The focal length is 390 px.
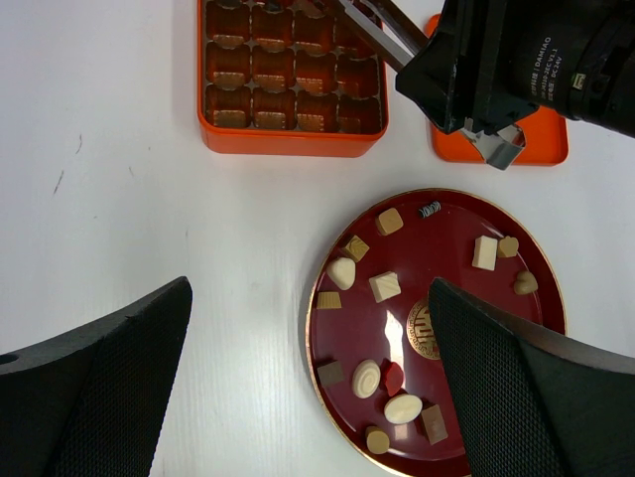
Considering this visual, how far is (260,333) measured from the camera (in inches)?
15.33

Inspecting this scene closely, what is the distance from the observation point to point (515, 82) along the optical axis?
0.700 feet

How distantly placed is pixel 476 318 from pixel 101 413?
96 millimetres

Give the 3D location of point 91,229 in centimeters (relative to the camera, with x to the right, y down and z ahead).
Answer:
(-21.6, -1.1, 36.7)

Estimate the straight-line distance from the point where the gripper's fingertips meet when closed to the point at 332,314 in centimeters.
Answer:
26.1

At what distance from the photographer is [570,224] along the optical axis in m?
0.487

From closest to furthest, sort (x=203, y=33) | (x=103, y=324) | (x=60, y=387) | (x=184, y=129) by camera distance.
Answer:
1. (x=60, y=387)
2. (x=103, y=324)
3. (x=203, y=33)
4. (x=184, y=129)

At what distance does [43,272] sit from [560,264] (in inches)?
22.24

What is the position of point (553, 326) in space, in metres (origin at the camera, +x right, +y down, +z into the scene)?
(0.271, 0.099, 0.446)

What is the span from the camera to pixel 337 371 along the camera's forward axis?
381 mm

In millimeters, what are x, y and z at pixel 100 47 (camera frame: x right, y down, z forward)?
(-220, -195, 389)

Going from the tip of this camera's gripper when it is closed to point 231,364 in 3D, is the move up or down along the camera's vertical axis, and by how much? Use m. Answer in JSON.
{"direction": "down", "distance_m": 0.102}

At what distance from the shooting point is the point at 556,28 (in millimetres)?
186

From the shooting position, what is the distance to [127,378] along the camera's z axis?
0.098 m

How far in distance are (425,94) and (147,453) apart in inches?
10.58

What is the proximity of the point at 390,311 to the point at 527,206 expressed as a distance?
0.223 m

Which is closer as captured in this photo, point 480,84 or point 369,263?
point 480,84

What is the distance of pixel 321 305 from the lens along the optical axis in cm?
39.0

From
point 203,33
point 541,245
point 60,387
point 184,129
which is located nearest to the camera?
point 60,387

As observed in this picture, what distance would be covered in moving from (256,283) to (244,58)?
9.00 inches

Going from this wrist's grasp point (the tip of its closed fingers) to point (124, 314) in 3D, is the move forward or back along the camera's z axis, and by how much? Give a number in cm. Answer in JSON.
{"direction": "back", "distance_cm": 4.4}

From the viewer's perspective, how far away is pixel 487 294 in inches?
17.55

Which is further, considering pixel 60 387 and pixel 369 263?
pixel 369 263

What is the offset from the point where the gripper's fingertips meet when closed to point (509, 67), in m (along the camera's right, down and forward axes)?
(0.108, -0.113, 0.062)

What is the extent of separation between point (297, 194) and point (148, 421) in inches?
12.68

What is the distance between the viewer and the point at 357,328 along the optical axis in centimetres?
40.8

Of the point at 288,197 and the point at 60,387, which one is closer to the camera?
the point at 60,387
